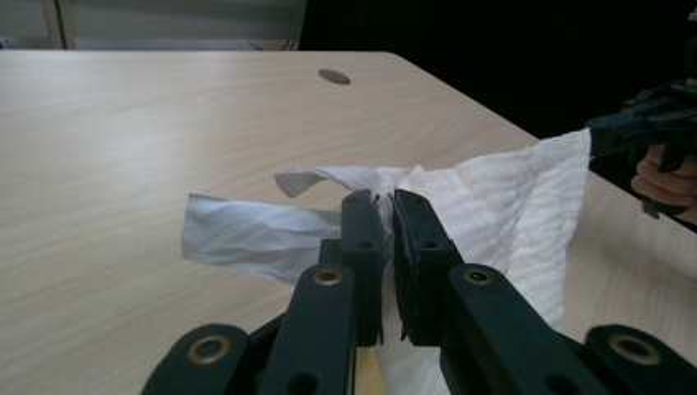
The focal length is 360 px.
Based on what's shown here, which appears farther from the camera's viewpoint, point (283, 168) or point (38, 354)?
point (283, 168)

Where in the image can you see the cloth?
(493, 204)

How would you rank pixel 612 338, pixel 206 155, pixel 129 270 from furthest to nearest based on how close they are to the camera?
pixel 206 155, pixel 129 270, pixel 612 338

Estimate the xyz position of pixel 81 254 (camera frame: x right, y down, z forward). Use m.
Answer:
(-0.149, 0.031, 0.197)

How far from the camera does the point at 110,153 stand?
262 mm

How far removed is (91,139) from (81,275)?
128mm

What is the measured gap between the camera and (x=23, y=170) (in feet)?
0.748

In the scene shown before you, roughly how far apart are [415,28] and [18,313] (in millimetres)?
1162

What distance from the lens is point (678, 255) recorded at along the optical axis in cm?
42.2

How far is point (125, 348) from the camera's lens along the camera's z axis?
0.169m

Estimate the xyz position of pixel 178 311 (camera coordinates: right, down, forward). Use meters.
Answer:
(-0.091, 0.061, 0.189)

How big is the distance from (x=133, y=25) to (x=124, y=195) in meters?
1.496

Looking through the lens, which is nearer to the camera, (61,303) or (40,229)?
(61,303)

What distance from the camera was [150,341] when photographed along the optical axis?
17.4 centimetres

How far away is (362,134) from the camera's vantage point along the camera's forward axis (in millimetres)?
407

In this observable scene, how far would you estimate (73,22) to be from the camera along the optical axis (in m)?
1.226

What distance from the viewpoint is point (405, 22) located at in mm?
1129

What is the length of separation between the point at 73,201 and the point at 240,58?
30.6 cm
